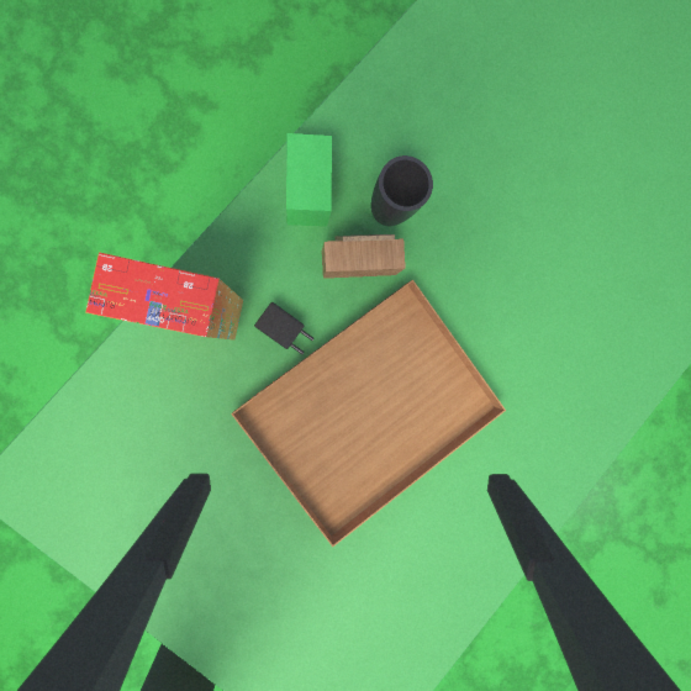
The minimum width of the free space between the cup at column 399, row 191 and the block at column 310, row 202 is 5 cm.
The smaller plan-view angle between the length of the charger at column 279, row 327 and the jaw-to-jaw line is 36°.
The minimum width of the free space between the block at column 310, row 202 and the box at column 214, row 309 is 10 cm.
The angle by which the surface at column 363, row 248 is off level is 0°.
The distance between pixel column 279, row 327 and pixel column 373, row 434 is 17 cm.
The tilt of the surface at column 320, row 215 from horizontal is 89°.
